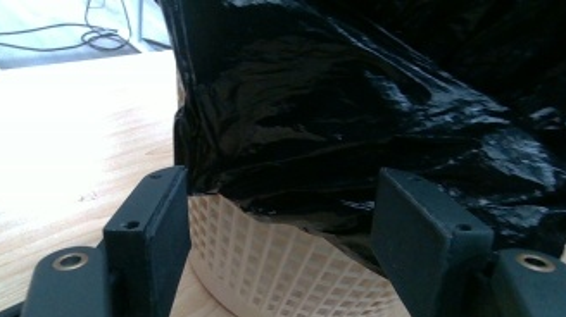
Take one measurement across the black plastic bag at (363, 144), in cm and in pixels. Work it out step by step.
Real size: about 6.6 cm
Endpoints: (324, 235), (406, 47)
Apparent size = sqrt((406 - 324)^2 + (235 - 47)^2) = 205 px
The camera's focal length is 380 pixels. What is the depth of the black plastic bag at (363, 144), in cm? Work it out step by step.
Distance = focal length * real size / apparent size = 380 * 6.6 / 205 = 12.2 cm
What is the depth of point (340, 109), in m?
0.112
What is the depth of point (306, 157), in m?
0.128
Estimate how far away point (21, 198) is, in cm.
29.5
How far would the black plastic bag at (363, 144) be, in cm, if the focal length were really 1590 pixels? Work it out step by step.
Distance = focal length * real size / apparent size = 1590 * 6.6 / 205 = 51.2 cm
